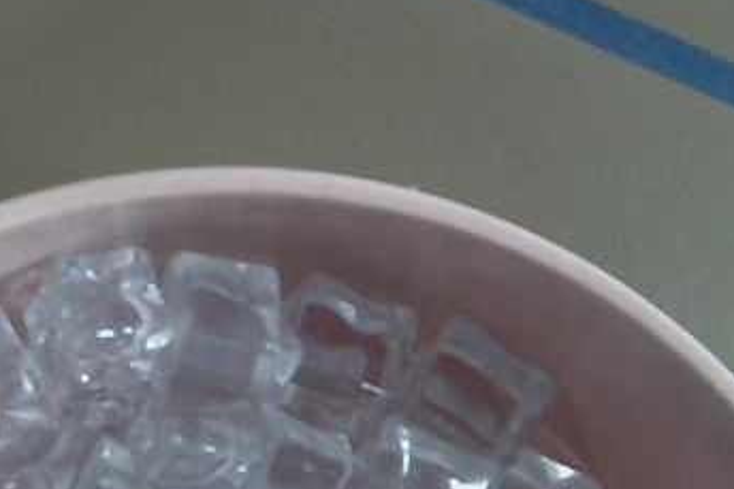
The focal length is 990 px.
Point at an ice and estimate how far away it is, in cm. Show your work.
Position in the image: (355, 340)
Opposite edges: (311, 423), (361, 298)
Span in the image = sqrt((361 - 311)^2 + (423 - 298)^2) = 135 px
Real span: about 2.5 cm
Distance from the camera = focal length * real span / span in the image = 990 * 2.5 / 135 = 18.3 cm
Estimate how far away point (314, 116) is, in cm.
23.2
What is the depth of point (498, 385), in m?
0.184
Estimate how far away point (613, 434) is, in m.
0.176
